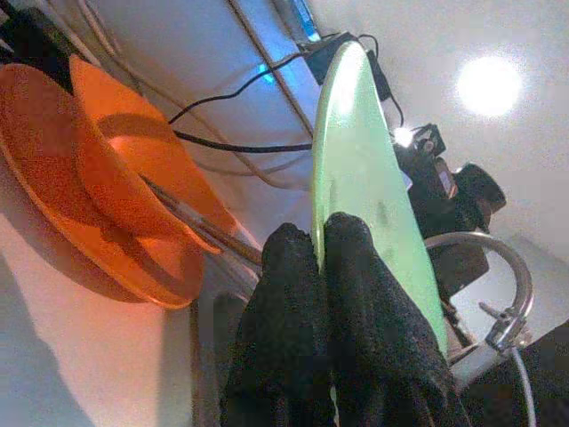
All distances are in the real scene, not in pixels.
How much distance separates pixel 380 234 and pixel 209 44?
0.319m

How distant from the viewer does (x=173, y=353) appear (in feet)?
0.861

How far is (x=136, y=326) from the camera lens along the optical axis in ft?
0.779

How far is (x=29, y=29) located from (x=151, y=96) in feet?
0.395

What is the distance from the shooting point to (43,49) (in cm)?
31.9

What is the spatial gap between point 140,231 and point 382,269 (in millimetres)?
248

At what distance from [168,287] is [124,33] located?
10.92 inches

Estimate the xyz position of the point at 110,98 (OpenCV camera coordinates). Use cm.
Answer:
(-14.1, -9.3, 28.7)

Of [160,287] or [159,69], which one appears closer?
[160,287]

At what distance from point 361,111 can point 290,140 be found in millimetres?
306

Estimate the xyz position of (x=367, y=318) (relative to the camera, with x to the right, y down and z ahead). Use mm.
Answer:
(15, 19, 64)

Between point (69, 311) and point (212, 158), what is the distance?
30.8cm

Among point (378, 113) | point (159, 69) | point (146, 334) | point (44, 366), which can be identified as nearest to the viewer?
point (44, 366)

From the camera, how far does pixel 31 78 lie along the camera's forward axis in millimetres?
266

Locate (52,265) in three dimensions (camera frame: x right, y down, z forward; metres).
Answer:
(-0.129, 0.028, 0.197)

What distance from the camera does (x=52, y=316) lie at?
178 mm

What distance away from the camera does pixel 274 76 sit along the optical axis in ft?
1.429

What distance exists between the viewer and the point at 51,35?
32.9 cm

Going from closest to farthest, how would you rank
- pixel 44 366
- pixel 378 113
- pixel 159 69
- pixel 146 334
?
pixel 44 366 < pixel 378 113 < pixel 146 334 < pixel 159 69

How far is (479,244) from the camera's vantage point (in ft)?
1.601

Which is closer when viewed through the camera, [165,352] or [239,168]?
[165,352]

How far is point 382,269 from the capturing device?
0.076 m

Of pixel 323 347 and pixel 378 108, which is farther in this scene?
pixel 378 108
